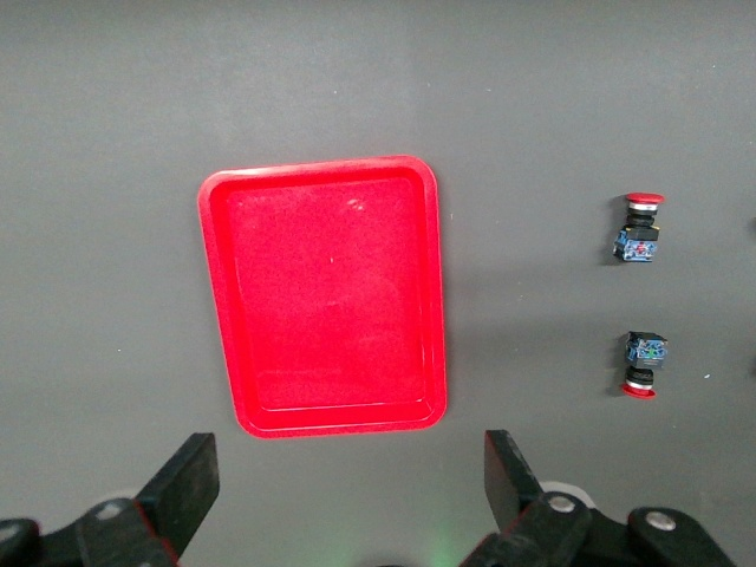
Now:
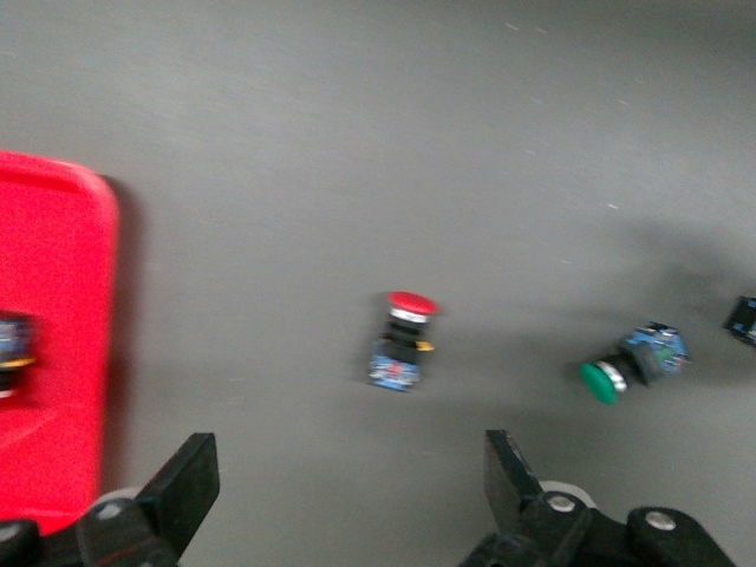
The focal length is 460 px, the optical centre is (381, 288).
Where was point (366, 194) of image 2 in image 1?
[598, 126]
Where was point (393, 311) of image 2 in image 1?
[632, 205]
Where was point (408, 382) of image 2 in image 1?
[651, 254]
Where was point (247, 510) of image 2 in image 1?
[536, 373]
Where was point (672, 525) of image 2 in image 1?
on the gripper
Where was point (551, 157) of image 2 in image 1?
[737, 63]
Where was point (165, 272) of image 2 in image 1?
[461, 216]
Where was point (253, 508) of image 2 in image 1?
[540, 371]
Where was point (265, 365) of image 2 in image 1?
[538, 267]
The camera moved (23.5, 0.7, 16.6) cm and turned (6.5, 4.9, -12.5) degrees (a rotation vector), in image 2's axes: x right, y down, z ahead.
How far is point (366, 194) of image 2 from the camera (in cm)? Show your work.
Same point in image 1: (598, 126)
Lens distortion: small
With the camera's turn undone = (598, 126) rotated by (-6.5, -4.9, 12.5) degrees = (569, 230)
Parallax in x = 569 - 366 = 203 px
Pixels from centre = 569 - 381 = 188 px
Depth = (focal length * move right - pixels from centre * move ahead) / parallax = (460 * 23.5 - 188 * 16.6) / 203 = (10810 - 3120.8) / 203 = 7689.2 / 203 = 37.9 cm
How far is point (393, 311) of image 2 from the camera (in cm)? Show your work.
Same point in image 1: (632, 205)
Lens distortion: small
With the camera's turn undone = (632, 205) rotated by (-6.5, -4.9, 12.5) degrees = (587, 309)
Parallax in x = 587 - 393 = 194 px
Pixels from centre = 587 - 381 = 206 px
Depth = (focal length * move right - pixels from centre * move ahead) / parallax = (460 * 23.5 - 206 * 16.6) / 194 = (10810 - 3419.6) / 194 = 7390.4 / 194 = 38.1 cm
